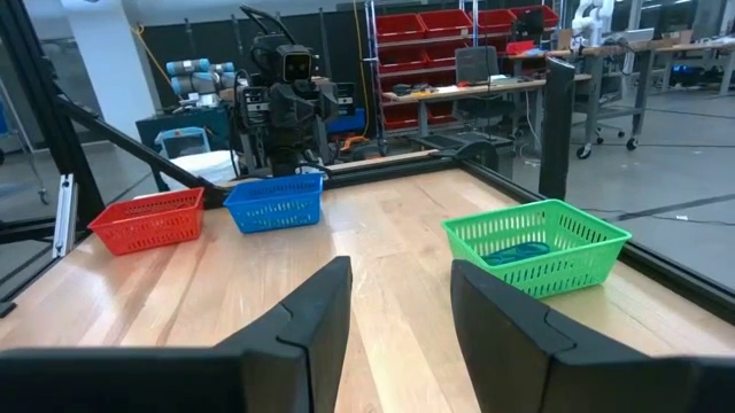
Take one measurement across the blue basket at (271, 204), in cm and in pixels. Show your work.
True size ≈ 13.9 cm
Opposite edges: (228, 210), (319, 197)
Apparent size = sqrt((319 - 228)^2 + (210 - 197)^2) = 92 px
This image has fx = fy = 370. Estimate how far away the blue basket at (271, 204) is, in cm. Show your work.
Depth = focal length * true size / apparent size = 370 * 13.9 / 92 = 55.9 cm
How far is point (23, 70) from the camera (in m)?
0.582
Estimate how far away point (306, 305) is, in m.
0.073
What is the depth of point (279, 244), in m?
0.545
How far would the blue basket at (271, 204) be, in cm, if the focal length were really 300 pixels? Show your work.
Depth = focal length * true size / apparent size = 300 * 13.9 / 92 = 45.3 cm
